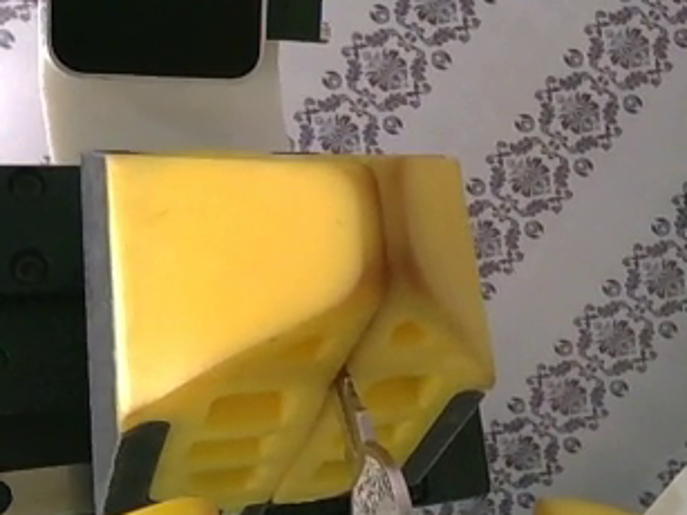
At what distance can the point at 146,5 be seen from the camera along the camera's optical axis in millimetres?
169

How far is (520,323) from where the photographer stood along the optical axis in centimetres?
68.8

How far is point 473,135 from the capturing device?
0.661m

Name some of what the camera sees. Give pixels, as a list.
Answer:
- small silver key (372,502)

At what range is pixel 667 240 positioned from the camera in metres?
0.669

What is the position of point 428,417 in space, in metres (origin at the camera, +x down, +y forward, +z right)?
(0.022, 0.122, 0.012)

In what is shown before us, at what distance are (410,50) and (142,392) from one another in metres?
0.574

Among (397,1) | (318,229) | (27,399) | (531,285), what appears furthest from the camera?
(531,285)

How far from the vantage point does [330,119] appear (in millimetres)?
659

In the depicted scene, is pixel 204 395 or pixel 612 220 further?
pixel 612 220

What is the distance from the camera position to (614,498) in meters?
0.714

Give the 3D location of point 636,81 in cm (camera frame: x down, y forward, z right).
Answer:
(-13.1, 64.5, 21.9)

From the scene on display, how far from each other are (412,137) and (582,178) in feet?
0.436

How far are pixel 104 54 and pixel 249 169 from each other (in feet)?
0.268

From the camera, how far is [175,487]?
0.121 m

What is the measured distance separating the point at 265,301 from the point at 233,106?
0.093m

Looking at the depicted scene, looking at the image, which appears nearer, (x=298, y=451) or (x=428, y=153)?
(x=298, y=451)

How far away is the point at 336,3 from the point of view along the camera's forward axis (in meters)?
0.640
